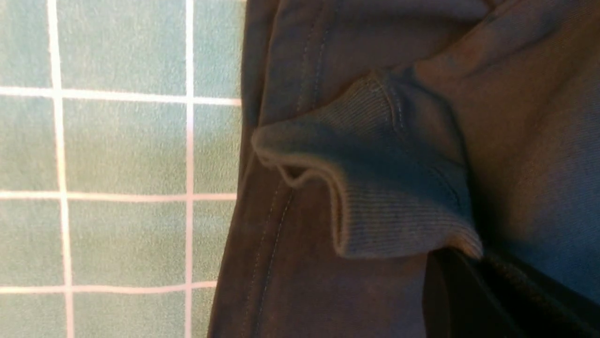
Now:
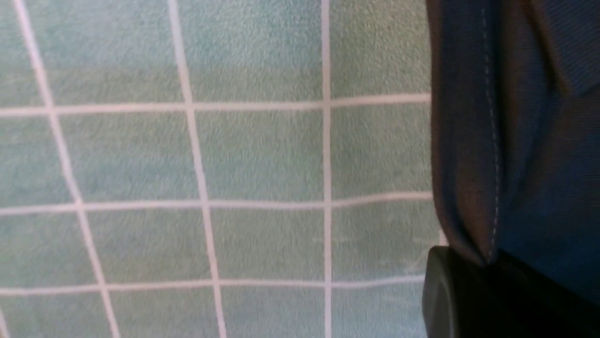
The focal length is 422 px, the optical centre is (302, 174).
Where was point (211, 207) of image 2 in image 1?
out of view
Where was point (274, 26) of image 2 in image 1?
[147, 322]
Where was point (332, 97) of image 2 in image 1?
out of view
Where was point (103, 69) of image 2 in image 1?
out of view
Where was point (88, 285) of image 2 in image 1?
out of view
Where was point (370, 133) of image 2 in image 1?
out of view
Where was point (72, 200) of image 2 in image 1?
out of view
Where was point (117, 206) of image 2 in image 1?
out of view
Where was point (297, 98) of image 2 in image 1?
out of view
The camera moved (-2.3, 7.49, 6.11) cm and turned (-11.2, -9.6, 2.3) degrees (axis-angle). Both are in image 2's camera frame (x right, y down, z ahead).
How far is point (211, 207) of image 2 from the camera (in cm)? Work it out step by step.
Match in image 1: out of view, so can't triangulate
Depth by eye ≈ 16.6 cm
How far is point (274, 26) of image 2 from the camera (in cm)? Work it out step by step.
Match in image 1: (147, 322)
Lens distortion: small
With the camera's turn undone = (147, 322) rotated by (11.2, 9.6, -2.3) degrees = (233, 234)
Parallax in y = 234 - 26 = 208 px
Pixels from centre = 234 - 174 = 60 px
Depth = (focal length * move down - pixels from centre * move ahead) / parallax = (422 * 7.49 - 60 * 6.11) / 208 = (3160.78 - 366.6) / 208 = 2794.18 / 208 = 13.4 cm
